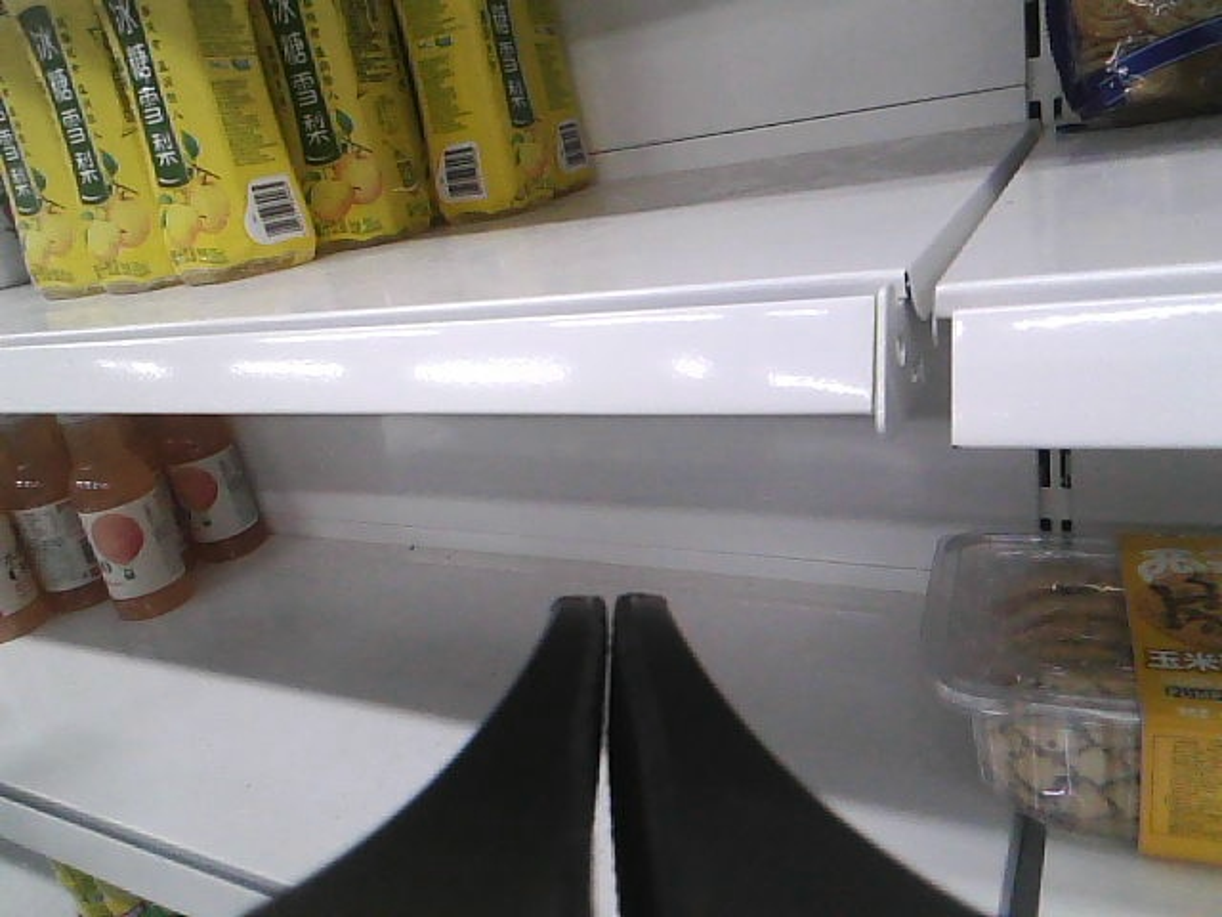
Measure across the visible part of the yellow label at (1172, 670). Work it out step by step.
Actual span ≈ 15.1 cm
Opposite edges: (1172, 537), (1172, 856)
Span in pixels = 856 − 537 = 319 px
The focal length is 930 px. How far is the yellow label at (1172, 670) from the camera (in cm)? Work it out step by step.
Distance = focal length × actual span / span in pixels = 930 × 15.1 / 319 = 44.0 cm
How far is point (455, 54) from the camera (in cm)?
50.1
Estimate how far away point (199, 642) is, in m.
0.777
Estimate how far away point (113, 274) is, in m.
0.487
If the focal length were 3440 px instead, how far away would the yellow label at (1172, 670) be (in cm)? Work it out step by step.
Distance = focal length × actual span / span in pixels = 3440 × 15.1 / 319 = 162.8 cm
